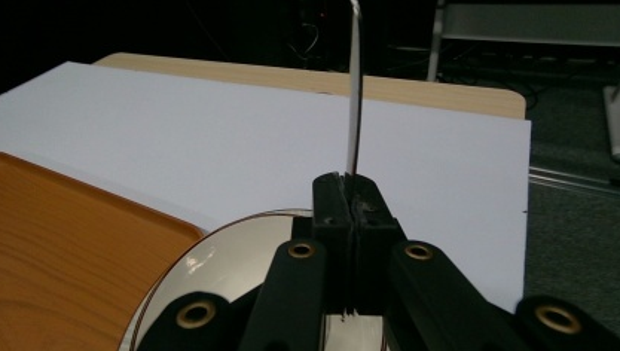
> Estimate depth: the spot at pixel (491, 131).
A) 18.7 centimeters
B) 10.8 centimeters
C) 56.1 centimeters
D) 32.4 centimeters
D)
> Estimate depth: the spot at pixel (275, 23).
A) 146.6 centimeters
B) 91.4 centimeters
A)
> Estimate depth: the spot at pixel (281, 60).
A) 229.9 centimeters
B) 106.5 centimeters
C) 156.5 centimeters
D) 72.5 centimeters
C)
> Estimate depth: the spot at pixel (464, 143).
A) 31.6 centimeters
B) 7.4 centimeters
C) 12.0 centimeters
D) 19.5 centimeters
A)
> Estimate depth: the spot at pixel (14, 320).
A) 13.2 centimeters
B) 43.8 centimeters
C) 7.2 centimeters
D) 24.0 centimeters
D)
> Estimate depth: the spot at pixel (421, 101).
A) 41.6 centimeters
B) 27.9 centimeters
A)
